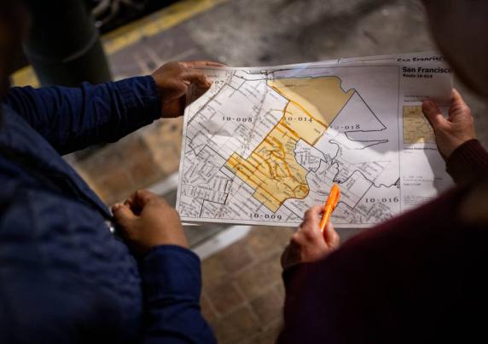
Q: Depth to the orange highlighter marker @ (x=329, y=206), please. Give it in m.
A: 1.125 m.
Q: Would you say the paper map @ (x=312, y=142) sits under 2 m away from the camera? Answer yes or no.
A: Yes.
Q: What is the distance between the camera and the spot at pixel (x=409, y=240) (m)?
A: 0.835 m.
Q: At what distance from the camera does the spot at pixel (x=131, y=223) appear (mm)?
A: 1071 mm.
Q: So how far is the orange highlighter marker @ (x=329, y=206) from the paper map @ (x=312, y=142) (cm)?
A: 11.6 cm.
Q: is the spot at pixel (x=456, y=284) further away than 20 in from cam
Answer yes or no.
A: Yes.
